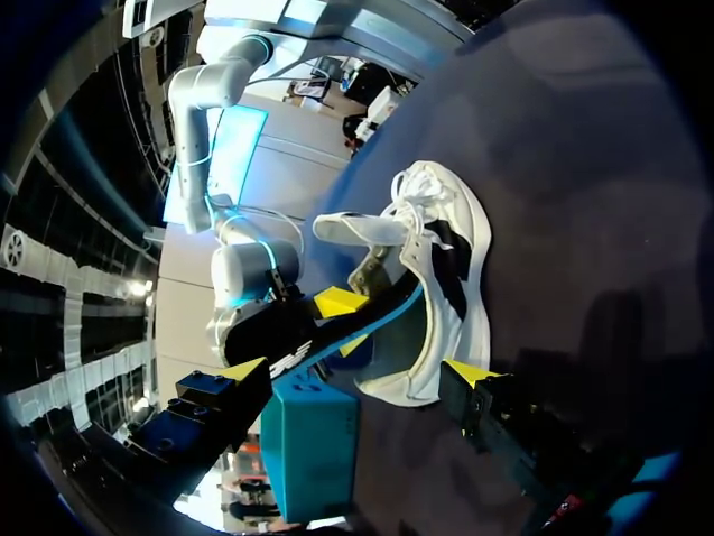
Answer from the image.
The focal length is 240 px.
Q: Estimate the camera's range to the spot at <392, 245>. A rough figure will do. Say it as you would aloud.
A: Twenty centimetres.
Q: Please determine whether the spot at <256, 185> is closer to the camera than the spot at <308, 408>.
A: No.
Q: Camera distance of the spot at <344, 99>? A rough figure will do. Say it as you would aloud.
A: Two hundred forty-one centimetres.
